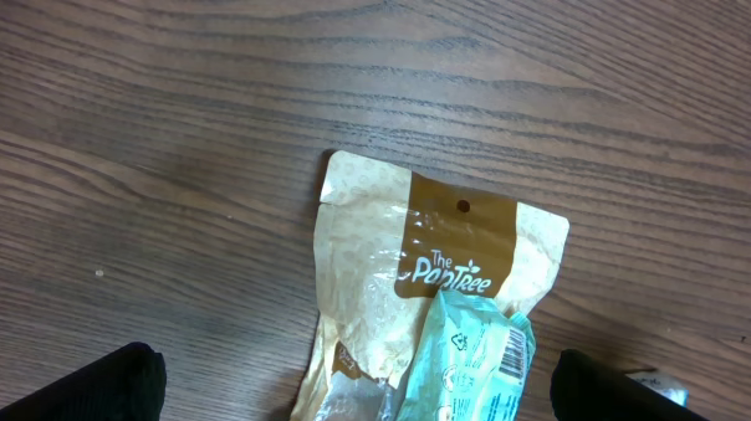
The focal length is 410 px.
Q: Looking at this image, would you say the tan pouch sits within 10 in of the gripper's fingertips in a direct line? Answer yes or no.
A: Yes
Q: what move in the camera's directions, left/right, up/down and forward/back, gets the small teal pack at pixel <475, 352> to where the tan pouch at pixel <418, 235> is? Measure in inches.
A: 1.1 in left / 2.3 in up / 0.0 in forward
